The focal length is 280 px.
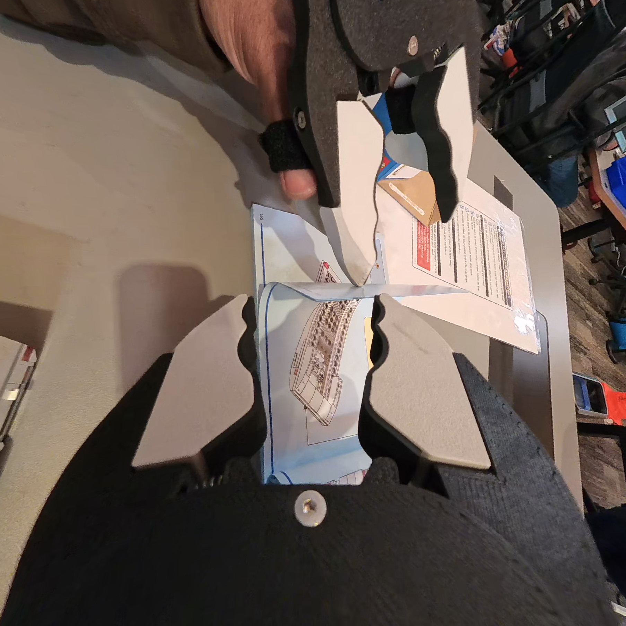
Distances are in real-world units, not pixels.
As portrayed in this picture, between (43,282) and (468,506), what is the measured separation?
19.7cm

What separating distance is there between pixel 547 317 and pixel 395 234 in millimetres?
295

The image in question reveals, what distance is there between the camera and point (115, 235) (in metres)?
0.164

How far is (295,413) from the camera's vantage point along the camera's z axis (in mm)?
185

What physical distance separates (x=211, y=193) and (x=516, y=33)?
140.22 inches

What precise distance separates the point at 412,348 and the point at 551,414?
384mm

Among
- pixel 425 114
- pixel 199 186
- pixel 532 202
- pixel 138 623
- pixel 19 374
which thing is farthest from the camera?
pixel 532 202

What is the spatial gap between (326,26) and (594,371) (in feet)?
11.665

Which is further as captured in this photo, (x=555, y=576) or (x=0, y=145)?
(x=0, y=145)

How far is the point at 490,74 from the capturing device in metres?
2.622

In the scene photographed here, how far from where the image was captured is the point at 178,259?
17.7 centimetres

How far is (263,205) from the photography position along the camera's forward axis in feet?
0.711

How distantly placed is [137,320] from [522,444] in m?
0.177

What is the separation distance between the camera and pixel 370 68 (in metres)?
0.111

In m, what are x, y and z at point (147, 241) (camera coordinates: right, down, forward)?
(-0.100, -0.043, 0.171)

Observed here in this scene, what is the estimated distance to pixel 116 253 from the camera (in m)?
0.162

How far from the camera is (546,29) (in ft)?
7.667

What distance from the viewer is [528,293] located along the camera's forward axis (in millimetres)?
390

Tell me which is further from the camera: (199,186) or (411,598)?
(199,186)

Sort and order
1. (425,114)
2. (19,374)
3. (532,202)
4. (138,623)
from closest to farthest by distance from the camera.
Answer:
(138,623) → (19,374) → (425,114) → (532,202)

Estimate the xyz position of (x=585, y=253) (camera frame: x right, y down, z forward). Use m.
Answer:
(3.057, -0.671, 3.111)

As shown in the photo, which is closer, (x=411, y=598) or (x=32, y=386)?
(x=411, y=598)

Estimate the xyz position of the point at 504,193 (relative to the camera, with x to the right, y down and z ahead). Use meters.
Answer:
(0.295, -0.185, 0.429)
